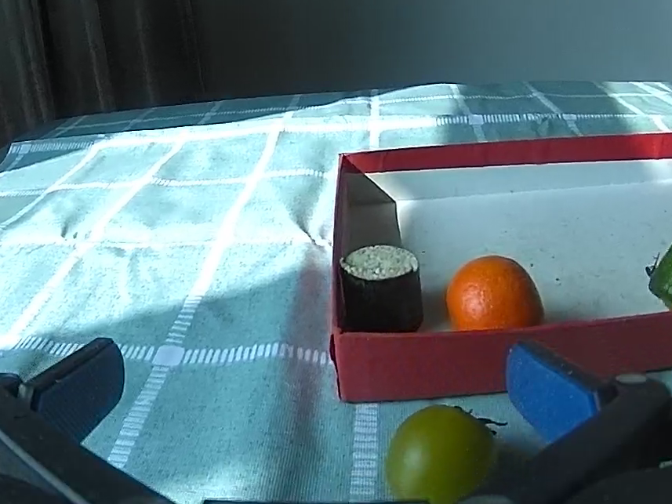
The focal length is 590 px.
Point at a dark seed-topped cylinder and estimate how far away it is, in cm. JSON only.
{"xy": [380, 288], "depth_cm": 23.4}
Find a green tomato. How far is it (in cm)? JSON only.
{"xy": [437, 458], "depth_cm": 15.3}
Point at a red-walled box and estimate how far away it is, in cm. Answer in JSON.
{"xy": [608, 343], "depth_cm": 19.3}
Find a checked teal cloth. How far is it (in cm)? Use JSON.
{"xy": [144, 222], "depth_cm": 38.0}
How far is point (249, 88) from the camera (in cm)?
136.1
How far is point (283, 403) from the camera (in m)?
0.21
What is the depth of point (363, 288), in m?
0.23
